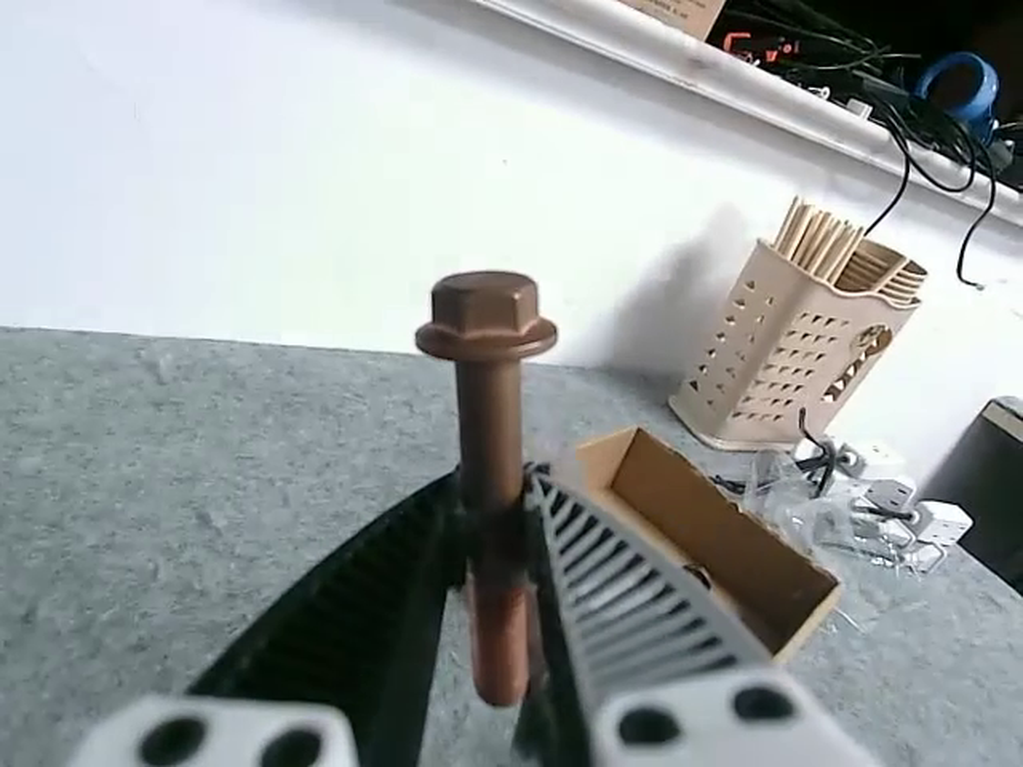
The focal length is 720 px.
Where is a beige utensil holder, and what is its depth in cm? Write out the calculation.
Location: (793, 344)
Opposite edges: (737, 448), (830, 286)
Span in pixels = √((830 − 737)² + (448 − 286)²) = 187 px
Real span ≈ 15.2 cm
Distance = focal length × real span / span in pixels = 720 × 15.2 / 187 = 58.5 cm
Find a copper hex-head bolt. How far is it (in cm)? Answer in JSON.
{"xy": [488, 326], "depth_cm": 10.4}
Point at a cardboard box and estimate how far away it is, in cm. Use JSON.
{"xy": [636, 478], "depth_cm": 45.5}
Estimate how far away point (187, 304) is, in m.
0.432
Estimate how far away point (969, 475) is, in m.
1.256
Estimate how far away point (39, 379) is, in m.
0.363
